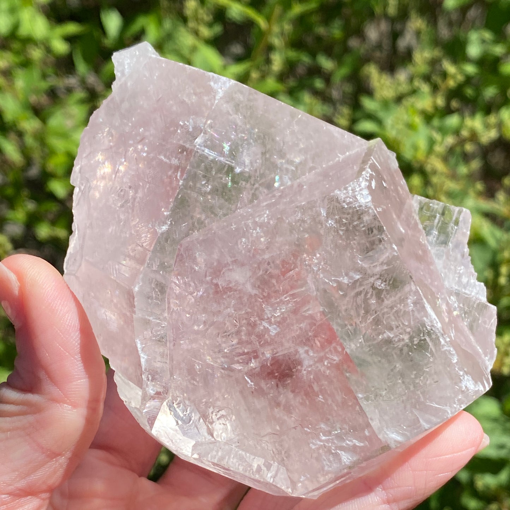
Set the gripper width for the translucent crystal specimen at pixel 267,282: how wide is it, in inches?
roughly 3.6 inches
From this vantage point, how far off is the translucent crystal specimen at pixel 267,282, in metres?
roughly 0.145 metres
